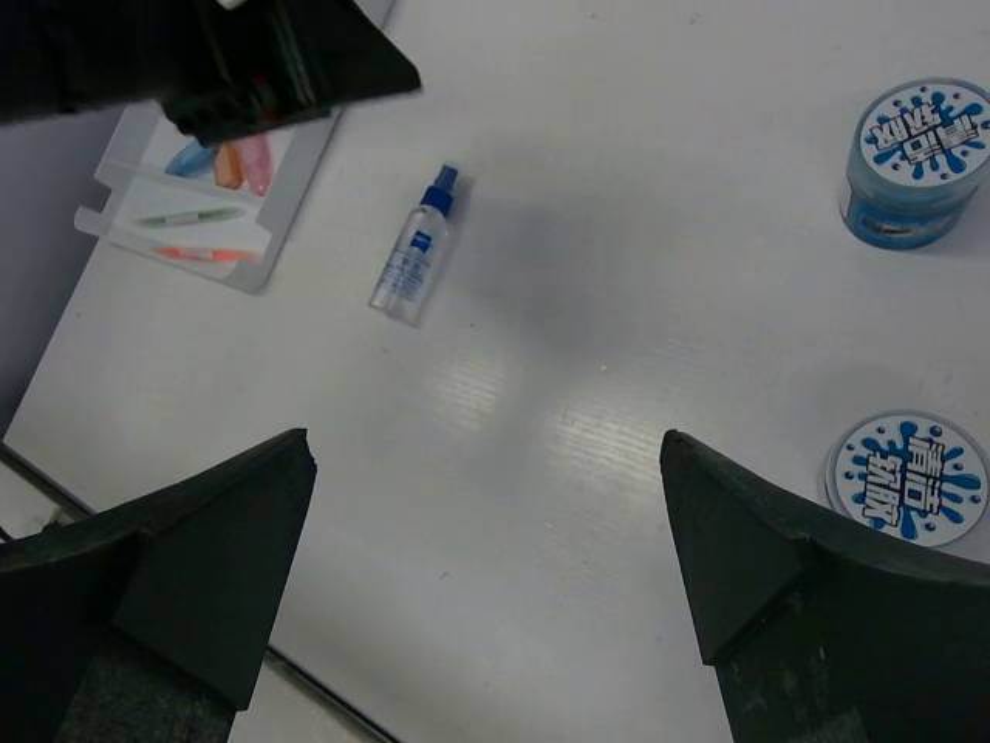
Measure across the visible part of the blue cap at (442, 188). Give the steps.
True span ≈ 3.5 cm
Opposite edges: (435, 208), (451, 168)
Span in pixels = √((451 - 435)² + (208 - 168)²) = 43 px
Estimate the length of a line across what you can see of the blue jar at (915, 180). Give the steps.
True span ≈ 8.8 cm
Opposite edges: (905, 248), (931, 80)
Span in pixels = √((931 - 905)² + (248 - 80)²) = 170 px
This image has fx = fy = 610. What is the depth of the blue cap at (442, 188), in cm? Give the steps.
Distance from the camera = focal length · true span / span in pixels = 610 · 3.5 / 43 = 49.7 cm
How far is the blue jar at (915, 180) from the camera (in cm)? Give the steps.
Distance from the camera = focal length · true span / span in pixels = 610 · 8.8 / 170 = 31.6 cm
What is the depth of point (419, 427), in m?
0.450
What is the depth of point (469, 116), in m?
0.507
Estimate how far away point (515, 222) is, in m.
0.462
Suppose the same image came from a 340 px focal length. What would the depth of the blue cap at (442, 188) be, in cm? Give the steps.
Distance from the camera = focal length · true span / span in pixels = 340 · 3.5 / 43 = 27.7 cm
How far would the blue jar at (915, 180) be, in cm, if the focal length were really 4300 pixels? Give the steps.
Distance from the camera = focal length · true span / span in pixels = 4300 · 8.8 / 170 = 222.6 cm
